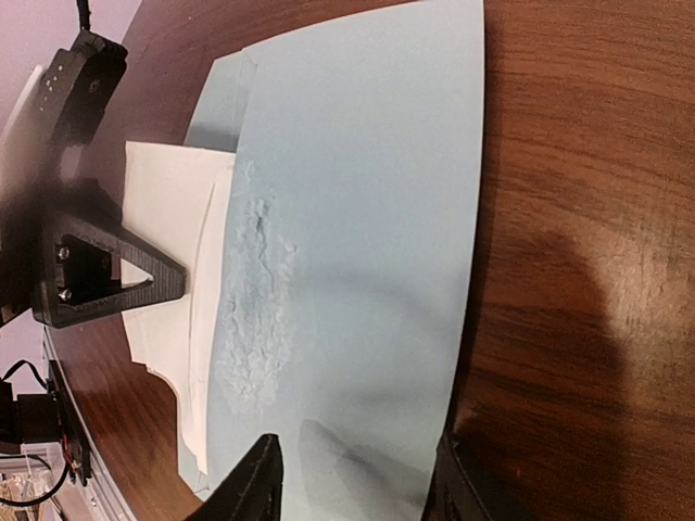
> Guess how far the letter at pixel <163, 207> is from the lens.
5.9 inches
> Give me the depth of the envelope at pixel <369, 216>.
4.4 inches
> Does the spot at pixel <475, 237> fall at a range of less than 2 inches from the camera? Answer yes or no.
No
